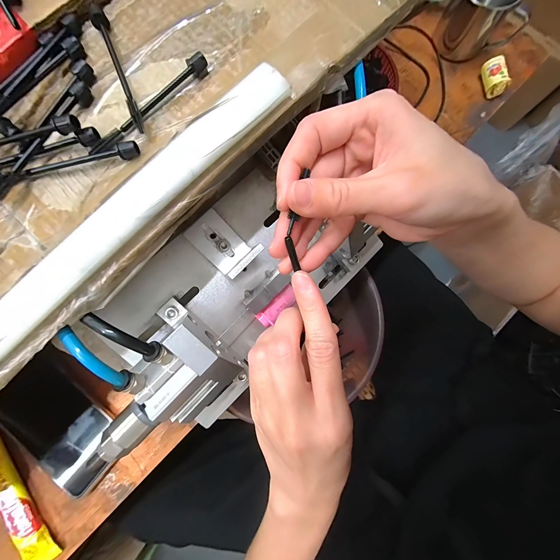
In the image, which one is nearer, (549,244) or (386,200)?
(386,200)

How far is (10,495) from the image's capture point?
0.864ft

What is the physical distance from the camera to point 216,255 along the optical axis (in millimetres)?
256

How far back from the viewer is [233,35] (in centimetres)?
19.2

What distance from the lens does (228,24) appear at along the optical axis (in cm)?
19.3

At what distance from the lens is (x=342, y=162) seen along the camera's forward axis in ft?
0.463

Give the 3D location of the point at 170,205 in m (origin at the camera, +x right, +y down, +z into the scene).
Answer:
(-0.072, -0.049, 0.174)

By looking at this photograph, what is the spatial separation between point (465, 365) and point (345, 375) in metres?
0.208

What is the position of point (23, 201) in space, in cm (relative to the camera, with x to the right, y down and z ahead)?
(-17.0, -5.2, 17.5)

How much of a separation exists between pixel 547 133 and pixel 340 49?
0.804 metres

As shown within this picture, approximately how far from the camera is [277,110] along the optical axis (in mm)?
183

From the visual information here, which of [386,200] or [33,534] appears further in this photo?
[33,534]

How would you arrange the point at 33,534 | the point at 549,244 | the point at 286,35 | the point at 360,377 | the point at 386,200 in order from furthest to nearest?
the point at 360,377
the point at 33,534
the point at 549,244
the point at 286,35
the point at 386,200

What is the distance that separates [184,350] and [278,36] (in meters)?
0.238

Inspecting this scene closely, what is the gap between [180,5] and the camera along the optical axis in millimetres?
193

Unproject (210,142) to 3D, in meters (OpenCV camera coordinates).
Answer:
(-0.045, -0.089, 0.170)

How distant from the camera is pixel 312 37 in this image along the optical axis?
193 millimetres

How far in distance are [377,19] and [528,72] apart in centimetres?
32.3

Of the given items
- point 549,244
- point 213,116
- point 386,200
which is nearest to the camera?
point 386,200

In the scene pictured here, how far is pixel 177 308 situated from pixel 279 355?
145mm

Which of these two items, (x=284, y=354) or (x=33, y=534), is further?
(x=33, y=534)

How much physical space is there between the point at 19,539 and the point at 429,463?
1.409 feet

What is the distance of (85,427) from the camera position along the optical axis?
0.887 feet
